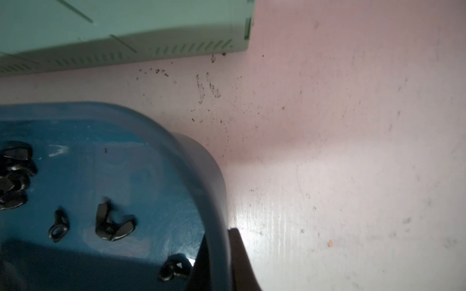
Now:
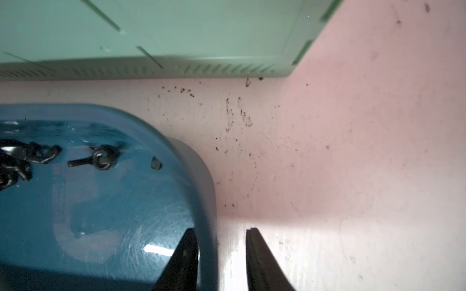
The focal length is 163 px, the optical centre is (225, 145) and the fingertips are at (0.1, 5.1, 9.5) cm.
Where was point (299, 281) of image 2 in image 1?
[269, 217]
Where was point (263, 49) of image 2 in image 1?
[215, 28]
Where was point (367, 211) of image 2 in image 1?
[317, 156]
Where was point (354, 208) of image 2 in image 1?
[307, 155]
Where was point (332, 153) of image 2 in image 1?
[287, 112]
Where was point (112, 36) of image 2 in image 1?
[86, 27]
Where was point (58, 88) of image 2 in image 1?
[44, 80]
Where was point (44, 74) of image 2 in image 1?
[29, 67]
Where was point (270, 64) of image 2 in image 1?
[226, 40]
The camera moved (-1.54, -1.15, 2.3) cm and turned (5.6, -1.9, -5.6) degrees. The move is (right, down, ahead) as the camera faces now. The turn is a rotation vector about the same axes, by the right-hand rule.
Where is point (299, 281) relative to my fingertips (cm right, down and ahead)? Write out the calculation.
Match in image 1: (269, 217)
Lens distortion: small, but non-square pixels can throw off triangulation
Estimated depth ~ 11.5 cm
Right of the camera ~ 5.3 cm
Down from the camera ~ 8.9 cm
From the fingertips = (right, down, depth) - fingertips = (5.3, 8.9, 11.5) - (0.1, 5.1, 9.5) = (5.2, 3.8, 2.0) cm
Between the fingers? no
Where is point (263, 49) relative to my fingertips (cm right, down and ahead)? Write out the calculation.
Match in image 1: (215, 28)
Lens distortion: small
Corrected for the turn = (215, 28) rotated by (-5.6, 1.9, 5.6) degrees = (231, 51)
Disparity in x = 231 - 263 = -32 px
Pixels from centre = 231 - 225 = 6 px
Depth = (focal length * move right - pixels from centre * move ahead) / disparity = (163 * (-1.54) - 6 * 2.3) / (-32) = (-251.02 - 13.8) / (-32) = -264.82 / (-32) = 8.3 cm
Right of the camera ~ 2.0 cm
Down from the camera ~ -4.6 cm
From the fingertips = (right, down, depth) - fingertips = (2.0, -4.6, 8.3) - (0.1, 5.1, 9.5) = (1.9, -9.7, -1.2) cm
Between the fingers? no
